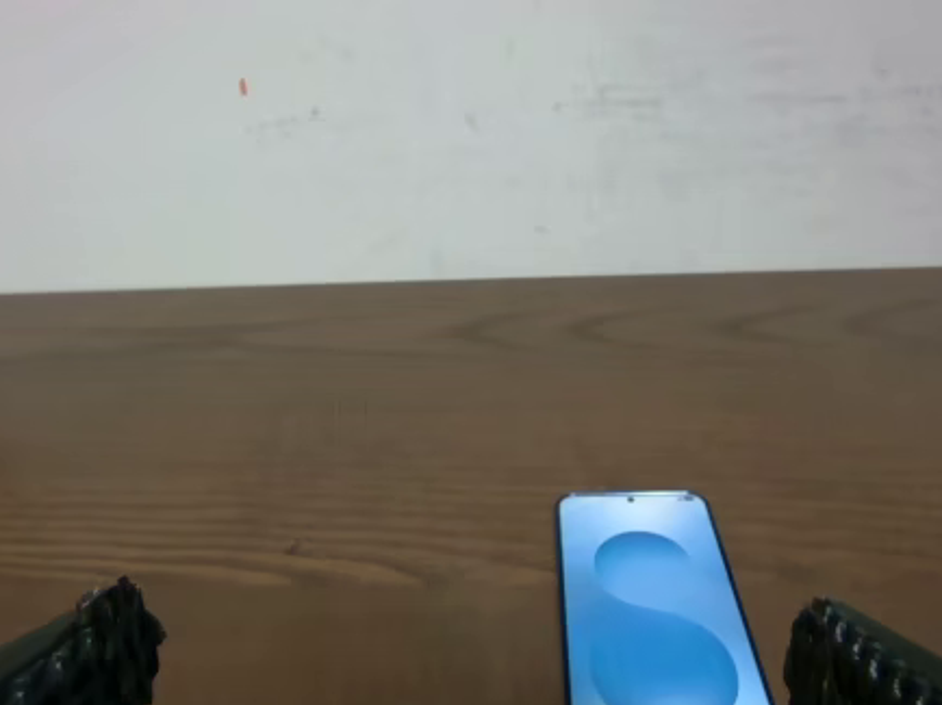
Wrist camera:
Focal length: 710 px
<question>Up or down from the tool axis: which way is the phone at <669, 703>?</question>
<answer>down</answer>
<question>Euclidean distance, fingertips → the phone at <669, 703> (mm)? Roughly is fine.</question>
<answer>193 millimetres</answer>
